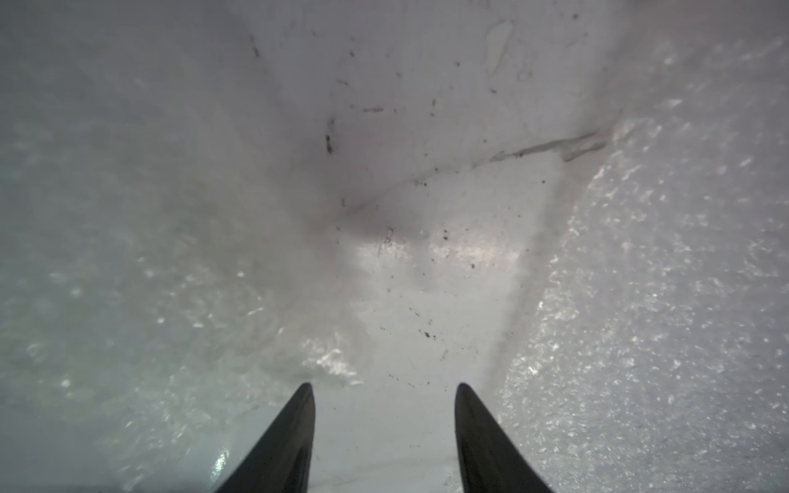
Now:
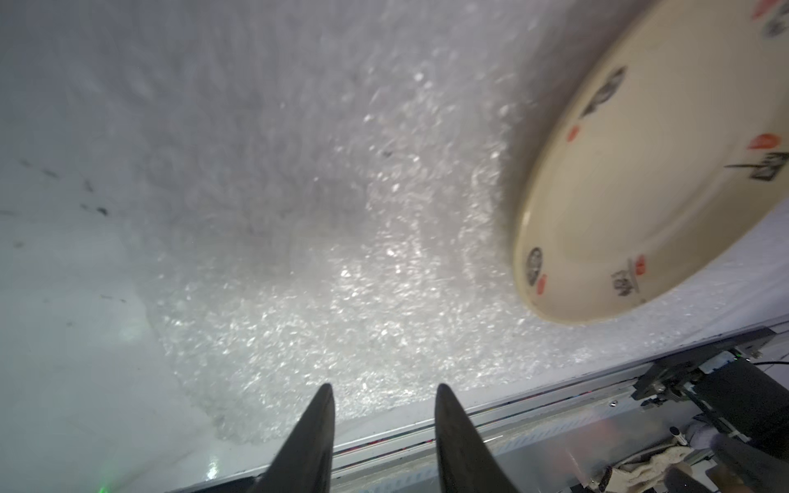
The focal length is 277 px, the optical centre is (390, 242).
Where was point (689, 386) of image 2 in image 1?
out of view
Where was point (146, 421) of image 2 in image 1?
[343, 447]
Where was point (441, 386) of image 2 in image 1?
on the gripper
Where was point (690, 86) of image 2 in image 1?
out of view
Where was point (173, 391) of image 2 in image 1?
[373, 432]
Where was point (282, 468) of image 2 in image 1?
on the gripper
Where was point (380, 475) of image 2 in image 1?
out of view
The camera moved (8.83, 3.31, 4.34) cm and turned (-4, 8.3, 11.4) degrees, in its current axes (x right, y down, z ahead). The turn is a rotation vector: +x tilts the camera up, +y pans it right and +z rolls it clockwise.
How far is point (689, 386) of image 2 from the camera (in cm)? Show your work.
Same point in image 1: out of view, so can't triangulate
Estimated depth ~ 34.4 cm
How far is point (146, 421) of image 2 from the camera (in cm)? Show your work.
Same point in image 1: (343, 447)
Lens distortion: small, but non-square pixels can throw off triangulation
Estimated depth ~ 13.6 cm
